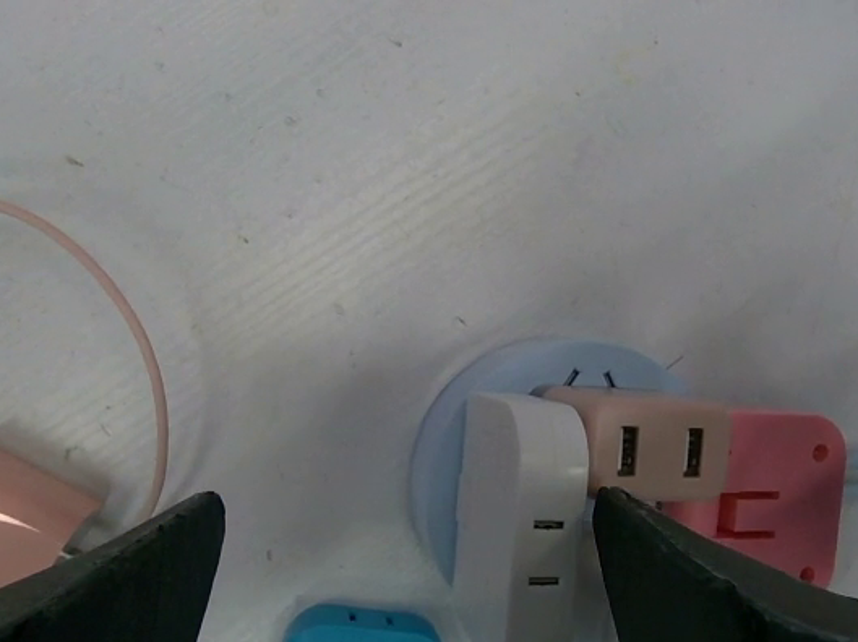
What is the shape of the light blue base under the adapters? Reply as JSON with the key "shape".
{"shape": "round"}
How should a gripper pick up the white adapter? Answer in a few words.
Grip its opposite sides gently
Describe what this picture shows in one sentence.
Two dark gripper fingers reach over a pale surface where white, beige and pink plastic pieces with slots sit on a light blue round base, with a blue piece nearby and a thin pinkish cord at the left.
